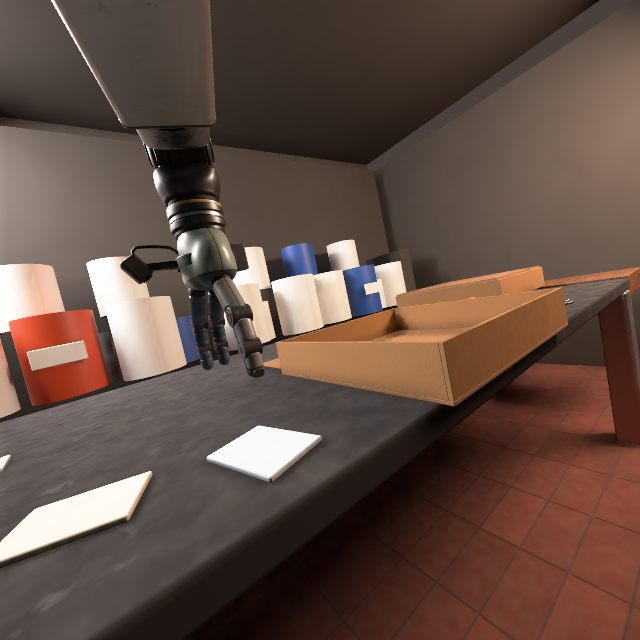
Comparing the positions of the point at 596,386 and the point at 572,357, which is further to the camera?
the point at 572,357

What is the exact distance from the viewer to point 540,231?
234.6 centimetres

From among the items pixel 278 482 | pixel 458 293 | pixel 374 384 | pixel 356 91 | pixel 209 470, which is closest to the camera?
pixel 278 482

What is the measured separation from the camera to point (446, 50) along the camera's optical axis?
6.674ft

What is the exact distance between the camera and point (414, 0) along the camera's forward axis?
1619 millimetres

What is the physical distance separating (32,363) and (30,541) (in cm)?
127.8

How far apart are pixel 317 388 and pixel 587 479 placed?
131.7cm

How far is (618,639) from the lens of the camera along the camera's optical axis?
0.701m

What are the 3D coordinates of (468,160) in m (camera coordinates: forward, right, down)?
(2.656, 1.350, -1.450)

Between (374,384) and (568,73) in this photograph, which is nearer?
(374,384)

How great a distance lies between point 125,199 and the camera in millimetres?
1932

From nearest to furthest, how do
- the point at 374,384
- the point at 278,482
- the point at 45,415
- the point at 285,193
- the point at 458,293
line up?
the point at 278,482 < the point at 374,384 < the point at 45,415 < the point at 458,293 < the point at 285,193

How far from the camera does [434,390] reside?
0.450 metres

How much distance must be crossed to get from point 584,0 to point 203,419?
3212mm

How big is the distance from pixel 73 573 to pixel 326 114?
295.5 cm

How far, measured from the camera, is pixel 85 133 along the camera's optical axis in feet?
6.675

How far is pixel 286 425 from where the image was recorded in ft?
1.611

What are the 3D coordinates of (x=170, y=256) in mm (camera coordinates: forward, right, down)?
(2065, -1056, -449)

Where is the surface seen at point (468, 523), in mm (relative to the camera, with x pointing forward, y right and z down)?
(1106, 562, 770)

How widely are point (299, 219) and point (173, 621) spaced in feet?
9.006

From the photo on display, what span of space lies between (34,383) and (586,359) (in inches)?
136.56

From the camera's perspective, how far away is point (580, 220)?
7.032 ft

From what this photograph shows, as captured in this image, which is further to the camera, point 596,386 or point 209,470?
point 596,386
